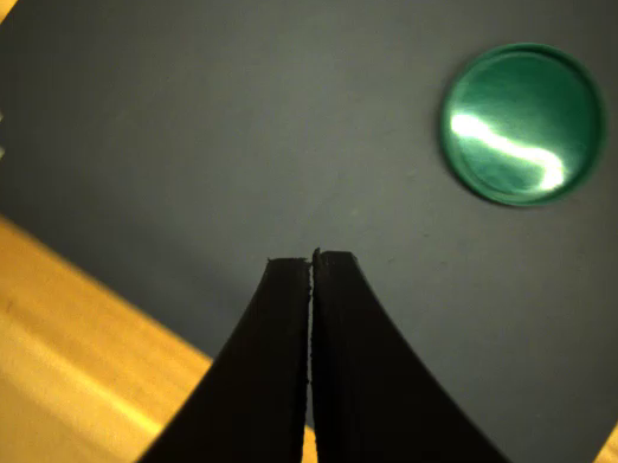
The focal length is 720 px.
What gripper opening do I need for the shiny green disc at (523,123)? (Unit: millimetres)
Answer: 78
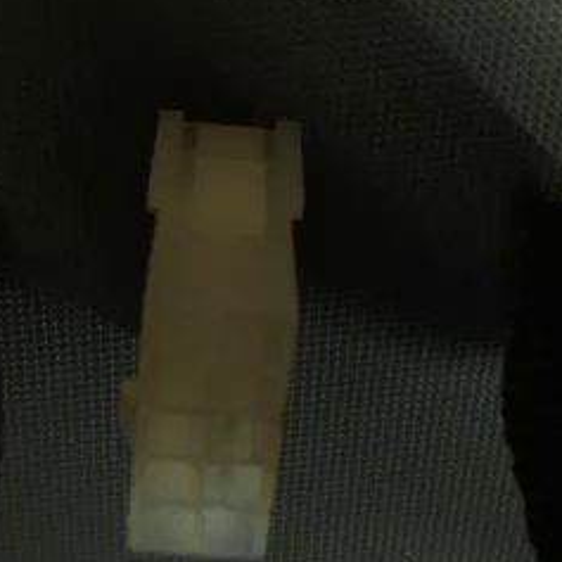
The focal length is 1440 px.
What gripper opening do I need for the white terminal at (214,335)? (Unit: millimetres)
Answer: 11
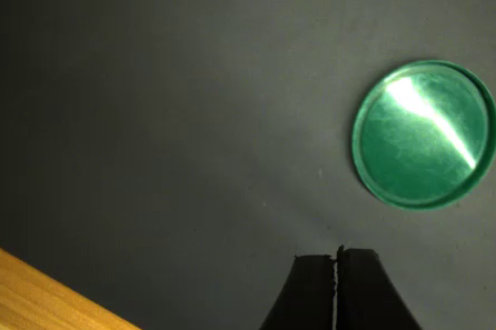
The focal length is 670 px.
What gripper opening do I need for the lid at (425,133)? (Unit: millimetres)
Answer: 76
